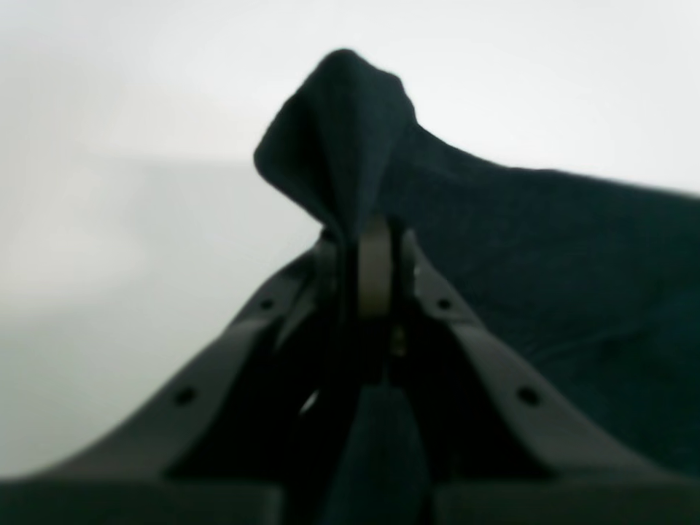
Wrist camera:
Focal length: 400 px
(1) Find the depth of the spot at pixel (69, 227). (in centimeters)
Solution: 18.0 cm
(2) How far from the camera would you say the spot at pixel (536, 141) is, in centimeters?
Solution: 19.4 cm
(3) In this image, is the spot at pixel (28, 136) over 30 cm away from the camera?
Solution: no
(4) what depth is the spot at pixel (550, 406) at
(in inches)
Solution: 2.4 in
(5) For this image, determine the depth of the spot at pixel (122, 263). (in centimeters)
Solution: 17.3 cm
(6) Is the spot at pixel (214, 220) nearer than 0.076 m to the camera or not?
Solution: no
